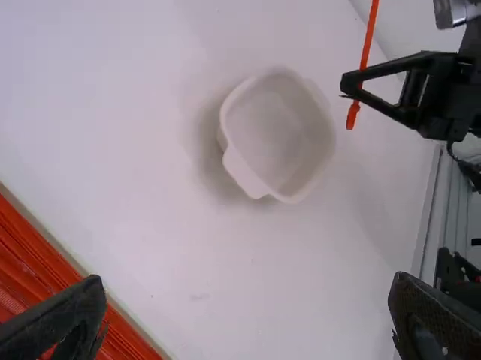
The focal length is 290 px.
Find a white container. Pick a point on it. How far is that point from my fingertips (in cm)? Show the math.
Where the fingertips would meet: pixel (248, 289), depth ≈ 9.5 cm
White container: pixel (276, 136), depth ≈ 40.2 cm
Ahead = object depth - fingertip depth = 40.2 - 9.5 = 30.7 cm
Right of the fingertips ≈ 3.9 cm
Down from the fingertips ≈ -9.7 cm
Straight-line distance = √(ahead² + right² + down²) = √(30.7² + 3.9² + (-9.7)²) = 32.4 cm
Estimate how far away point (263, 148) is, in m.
0.380
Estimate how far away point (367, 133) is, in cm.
57.6
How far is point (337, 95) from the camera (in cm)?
55.0
